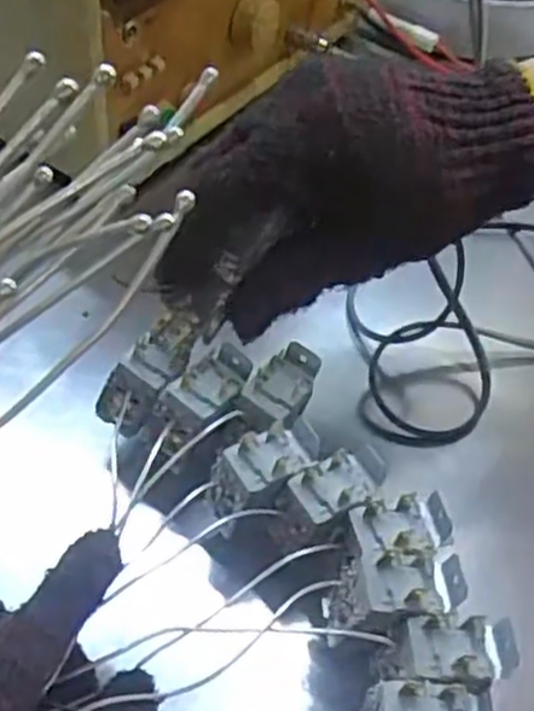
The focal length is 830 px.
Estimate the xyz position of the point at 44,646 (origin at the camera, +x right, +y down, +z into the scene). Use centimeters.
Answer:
(-7.5, 9.8, 27.1)

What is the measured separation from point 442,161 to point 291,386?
11.2 centimetres

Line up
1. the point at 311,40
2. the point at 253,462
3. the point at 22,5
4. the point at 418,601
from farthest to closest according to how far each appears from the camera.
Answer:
the point at 311,40 → the point at 22,5 → the point at 253,462 → the point at 418,601

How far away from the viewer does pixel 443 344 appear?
470mm

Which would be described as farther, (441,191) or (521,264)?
(521,264)

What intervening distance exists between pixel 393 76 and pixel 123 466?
0.209 metres

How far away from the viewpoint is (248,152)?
0.321 metres

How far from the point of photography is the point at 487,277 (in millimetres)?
550

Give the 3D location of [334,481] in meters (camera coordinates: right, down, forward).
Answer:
(0.027, 0.051, 0.335)

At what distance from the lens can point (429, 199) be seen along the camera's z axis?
336 millimetres

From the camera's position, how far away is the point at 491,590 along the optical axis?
1.825ft

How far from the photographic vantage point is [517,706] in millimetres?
535

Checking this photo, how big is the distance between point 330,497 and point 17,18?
0.320 metres

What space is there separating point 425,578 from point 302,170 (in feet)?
0.531

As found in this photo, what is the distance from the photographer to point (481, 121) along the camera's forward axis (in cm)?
33.3

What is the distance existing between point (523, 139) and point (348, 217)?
7.3cm

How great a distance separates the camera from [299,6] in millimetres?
701

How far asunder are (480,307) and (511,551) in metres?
0.166

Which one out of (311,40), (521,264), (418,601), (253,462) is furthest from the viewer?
(311,40)

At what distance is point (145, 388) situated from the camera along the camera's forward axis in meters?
0.363

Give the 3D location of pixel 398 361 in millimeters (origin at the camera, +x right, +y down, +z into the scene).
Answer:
(75, 4, 476)

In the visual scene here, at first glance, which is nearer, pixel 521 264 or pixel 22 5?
pixel 22 5

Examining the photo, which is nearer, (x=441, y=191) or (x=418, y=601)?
(x=418, y=601)
